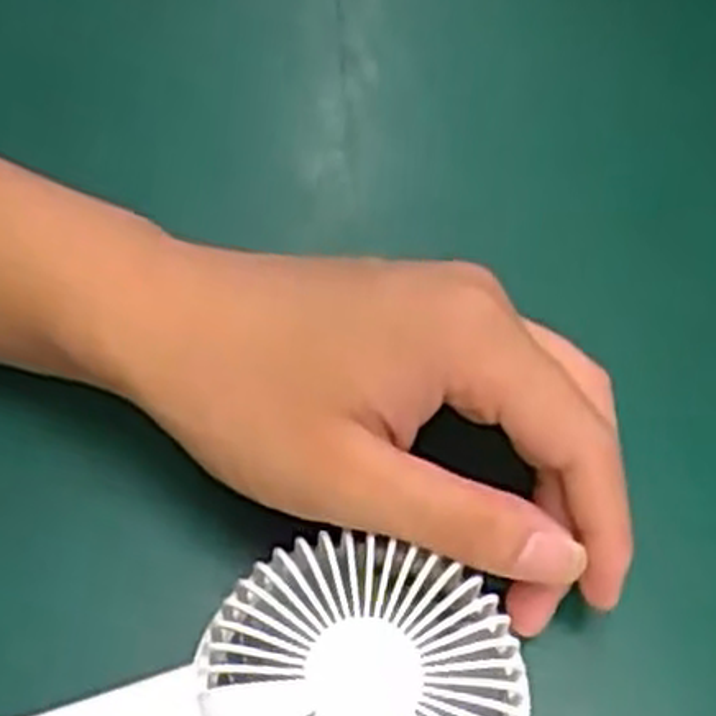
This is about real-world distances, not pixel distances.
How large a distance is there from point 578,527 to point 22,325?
0.149m

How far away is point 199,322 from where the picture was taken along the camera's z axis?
292 millimetres

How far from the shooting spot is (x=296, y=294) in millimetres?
302

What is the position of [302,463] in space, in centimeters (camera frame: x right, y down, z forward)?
(-1.3, 2.6, 28.3)

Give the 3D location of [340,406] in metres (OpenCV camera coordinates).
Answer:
(-0.004, 0.012, 0.281)

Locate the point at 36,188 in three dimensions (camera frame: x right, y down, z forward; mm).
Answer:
(-84, -43, 323)

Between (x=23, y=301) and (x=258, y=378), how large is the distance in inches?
2.47

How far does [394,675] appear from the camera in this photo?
274 mm

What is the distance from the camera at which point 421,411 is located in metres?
0.286

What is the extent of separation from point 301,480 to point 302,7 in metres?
0.182

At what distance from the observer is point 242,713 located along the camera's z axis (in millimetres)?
272

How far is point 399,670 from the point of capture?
0.899ft

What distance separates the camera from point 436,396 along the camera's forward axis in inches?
11.20

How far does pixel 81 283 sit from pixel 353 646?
0.110 m

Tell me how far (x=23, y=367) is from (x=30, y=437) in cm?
1.9

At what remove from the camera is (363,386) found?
28.2cm

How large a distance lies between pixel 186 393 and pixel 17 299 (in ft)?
0.163

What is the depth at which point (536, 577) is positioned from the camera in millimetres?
296
